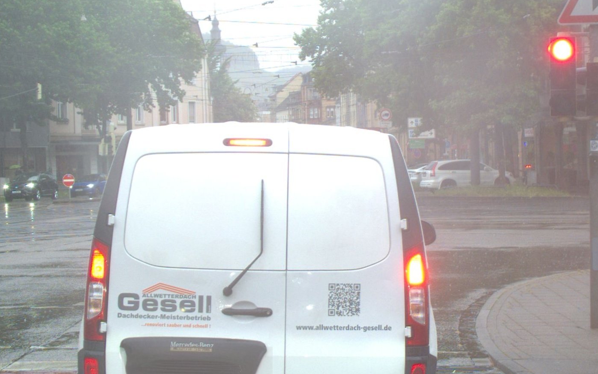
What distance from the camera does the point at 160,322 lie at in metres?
6.85

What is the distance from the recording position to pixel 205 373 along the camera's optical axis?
682 cm

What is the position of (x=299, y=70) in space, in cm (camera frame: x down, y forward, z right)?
(-54, 684, 0)

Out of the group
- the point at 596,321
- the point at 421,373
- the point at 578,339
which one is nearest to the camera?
the point at 421,373

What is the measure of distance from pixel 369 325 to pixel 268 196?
0.76 m

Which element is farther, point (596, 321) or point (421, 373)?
point (596, 321)

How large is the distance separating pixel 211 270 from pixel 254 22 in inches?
46.0

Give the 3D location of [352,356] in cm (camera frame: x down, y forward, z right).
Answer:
(78, 682, 25)

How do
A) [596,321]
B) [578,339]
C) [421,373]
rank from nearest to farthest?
[421,373], [578,339], [596,321]

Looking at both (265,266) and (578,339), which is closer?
(265,266)

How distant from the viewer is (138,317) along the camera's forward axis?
686cm

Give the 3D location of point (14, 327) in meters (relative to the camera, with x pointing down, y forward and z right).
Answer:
(0.65, 6.83, -1.32)

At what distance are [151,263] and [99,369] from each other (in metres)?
0.55

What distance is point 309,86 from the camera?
6877 millimetres

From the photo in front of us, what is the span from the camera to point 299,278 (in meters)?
6.85

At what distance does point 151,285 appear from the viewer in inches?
272

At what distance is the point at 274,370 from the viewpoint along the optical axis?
679cm

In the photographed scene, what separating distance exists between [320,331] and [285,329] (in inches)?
6.5

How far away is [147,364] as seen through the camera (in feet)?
22.1

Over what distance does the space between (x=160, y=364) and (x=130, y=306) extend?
11.9 inches

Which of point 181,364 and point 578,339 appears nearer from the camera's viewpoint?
point 181,364

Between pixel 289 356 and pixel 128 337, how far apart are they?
2.49 feet

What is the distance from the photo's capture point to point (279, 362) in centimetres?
682
